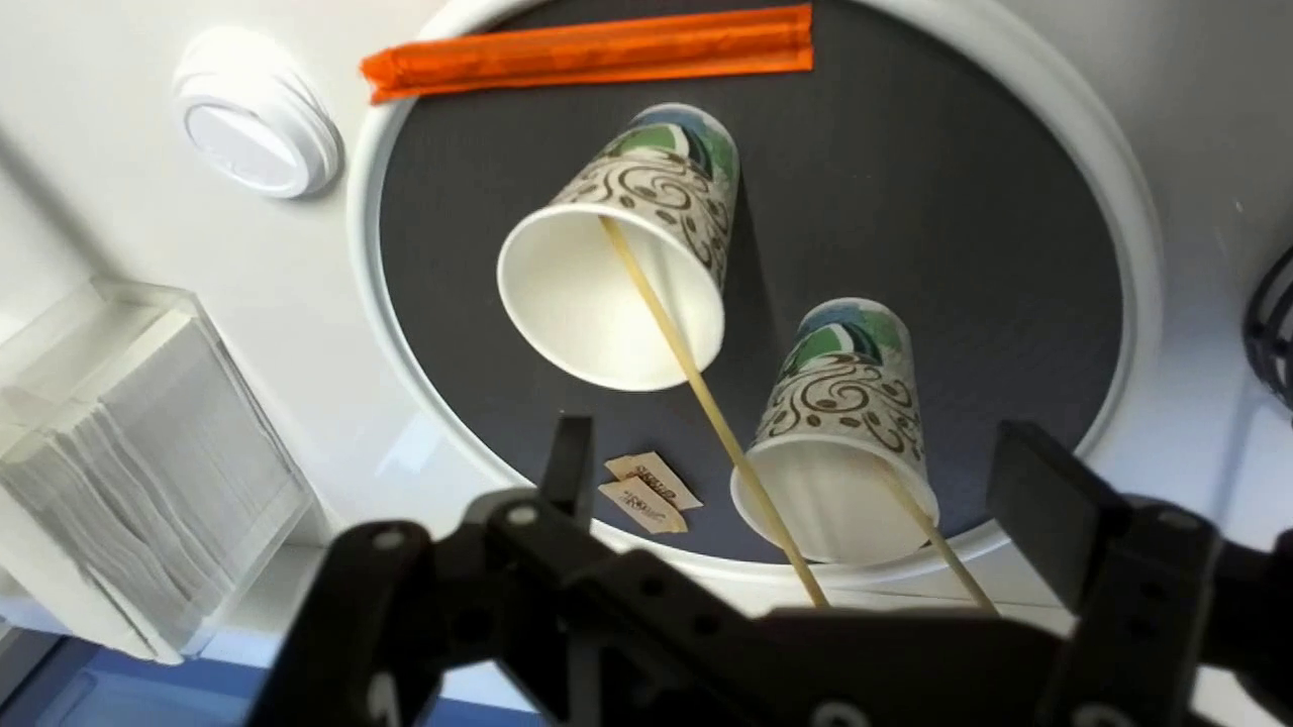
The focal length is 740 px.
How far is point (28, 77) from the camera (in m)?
0.459
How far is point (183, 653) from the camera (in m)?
0.627
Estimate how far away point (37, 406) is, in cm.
50.2
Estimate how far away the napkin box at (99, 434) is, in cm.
60.1
